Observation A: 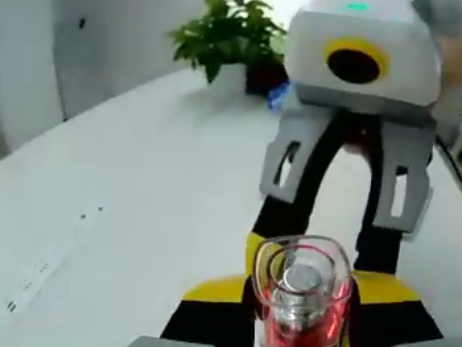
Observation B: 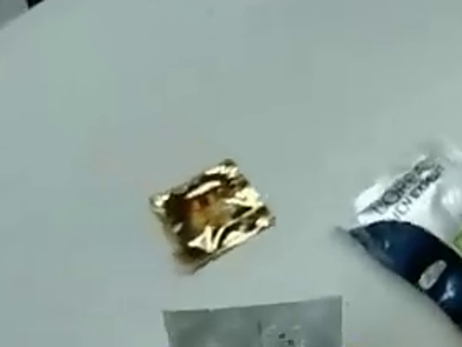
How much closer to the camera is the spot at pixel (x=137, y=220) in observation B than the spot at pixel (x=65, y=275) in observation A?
80 millimetres.
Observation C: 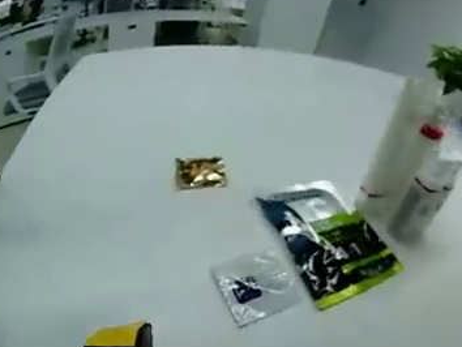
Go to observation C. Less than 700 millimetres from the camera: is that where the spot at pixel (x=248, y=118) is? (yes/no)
Yes.
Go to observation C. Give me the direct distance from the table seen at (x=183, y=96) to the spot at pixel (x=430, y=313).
561 millimetres.
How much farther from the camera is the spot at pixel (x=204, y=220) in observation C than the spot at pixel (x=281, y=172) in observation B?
55 millimetres.
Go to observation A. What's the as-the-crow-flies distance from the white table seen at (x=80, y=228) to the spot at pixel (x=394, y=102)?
438 millimetres.
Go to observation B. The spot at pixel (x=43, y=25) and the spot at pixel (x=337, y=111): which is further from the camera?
The spot at pixel (x=43, y=25).
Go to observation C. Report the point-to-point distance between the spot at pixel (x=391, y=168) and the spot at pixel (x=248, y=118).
288 millimetres.
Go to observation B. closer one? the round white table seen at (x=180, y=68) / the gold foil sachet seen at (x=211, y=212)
The gold foil sachet.
